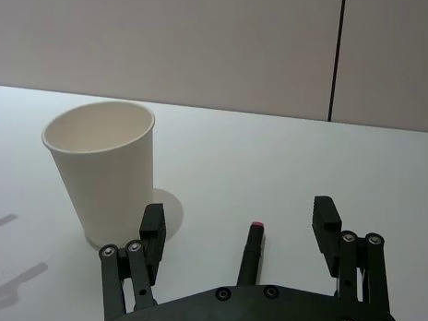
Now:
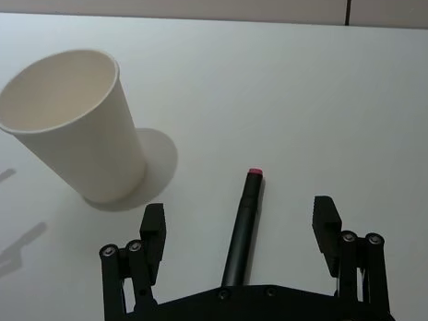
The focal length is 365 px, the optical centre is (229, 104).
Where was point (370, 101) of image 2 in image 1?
[354, 178]
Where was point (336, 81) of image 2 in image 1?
[323, 161]
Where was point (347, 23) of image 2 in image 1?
[329, 119]
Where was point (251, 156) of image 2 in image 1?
[252, 214]
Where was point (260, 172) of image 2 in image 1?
[262, 225]
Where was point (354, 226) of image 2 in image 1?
hidden
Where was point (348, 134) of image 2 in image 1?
[337, 201]
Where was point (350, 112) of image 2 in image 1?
[337, 185]
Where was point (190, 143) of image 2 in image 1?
[194, 201]
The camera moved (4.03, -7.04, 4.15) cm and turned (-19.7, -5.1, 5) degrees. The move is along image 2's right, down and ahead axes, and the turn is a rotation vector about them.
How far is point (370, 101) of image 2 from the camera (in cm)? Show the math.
In image 1: (354, 178)
Lens distortion: small
Without the rotation = (354, 178) rotated by (19.7, 5.1, -5) degrees = (392, 39)
Disparity in y = 39 - 101 = -62 px
Pixels from centre = 39 - 104 = -65 px
Depth = (focal length * move down - pixels from centre * move ahead) / disparity = (365 * (-7.04) - (-65) * 4.15) / (-62) = (-2569.6 - (-269.75)) / (-62) = -2299.85 / (-62) = 37.1 cm
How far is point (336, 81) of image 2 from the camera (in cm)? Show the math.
In image 1: (323, 161)
Lens distortion: small
Without the rotation = (323, 161) rotated by (19.7, 5.1, -5) degrees = (359, 24)
Disparity in y = 24 - 81 = -57 px
Pixels from centre = 24 - 104 = -80 px
Depth = (focal length * move down - pixels from centre * move ahead) / disparity = (365 * (-7.04) - (-80) * 4.15) / (-57) = (-2569.6 - (-332)) / (-57) = -2237.6 / (-57) = 39.3 cm
